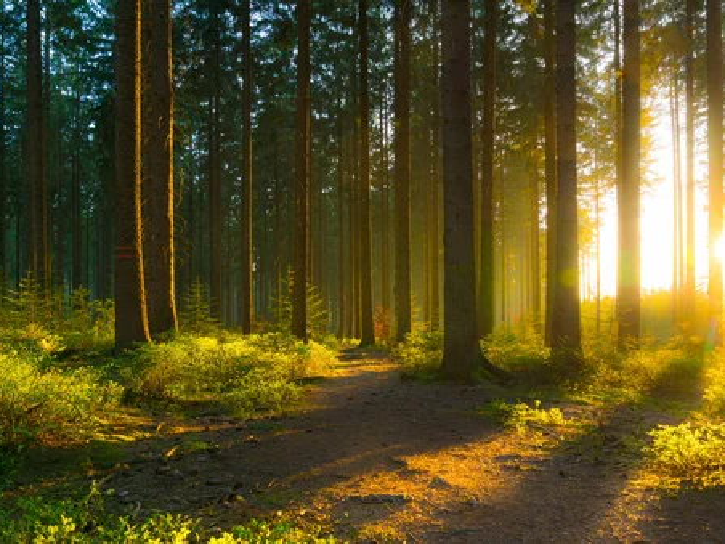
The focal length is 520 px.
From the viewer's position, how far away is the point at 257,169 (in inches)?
1189

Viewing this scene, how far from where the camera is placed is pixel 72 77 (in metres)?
32.4

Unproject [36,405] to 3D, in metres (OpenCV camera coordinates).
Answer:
(-2.90, 1.18, 4.53)

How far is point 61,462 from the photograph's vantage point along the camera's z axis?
14.9ft

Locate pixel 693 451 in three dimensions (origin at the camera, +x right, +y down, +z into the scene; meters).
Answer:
(2.92, 1.59, 4.73)

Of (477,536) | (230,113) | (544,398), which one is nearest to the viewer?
(477,536)

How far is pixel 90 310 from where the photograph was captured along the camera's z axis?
1892cm

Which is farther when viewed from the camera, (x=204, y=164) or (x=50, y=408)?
(x=204, y=164)

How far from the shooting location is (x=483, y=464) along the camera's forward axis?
211 inches

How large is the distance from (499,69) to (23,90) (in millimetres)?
22588

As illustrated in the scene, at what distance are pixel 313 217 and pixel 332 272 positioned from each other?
53.2ft

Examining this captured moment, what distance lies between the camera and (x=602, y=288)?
3569 centimetres

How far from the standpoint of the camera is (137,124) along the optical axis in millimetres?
10267

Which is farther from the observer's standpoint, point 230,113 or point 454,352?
point 230,113

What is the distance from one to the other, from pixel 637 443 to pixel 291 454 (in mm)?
3860

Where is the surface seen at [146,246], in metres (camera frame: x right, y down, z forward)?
(-5.30, -0.63, 12.62)

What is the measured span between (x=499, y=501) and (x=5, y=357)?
5.27 meters

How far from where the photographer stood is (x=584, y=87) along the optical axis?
1817 cm

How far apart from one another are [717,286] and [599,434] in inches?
460

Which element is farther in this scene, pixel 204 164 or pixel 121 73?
pixel 204 164

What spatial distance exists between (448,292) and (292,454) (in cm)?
516

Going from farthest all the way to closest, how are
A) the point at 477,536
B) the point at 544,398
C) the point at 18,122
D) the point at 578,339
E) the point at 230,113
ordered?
the point at 18,122 > the point at 230,113 > the point at 578,339 > the point at 544,398 > the point at 477,536

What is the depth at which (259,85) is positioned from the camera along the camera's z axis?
2314cm
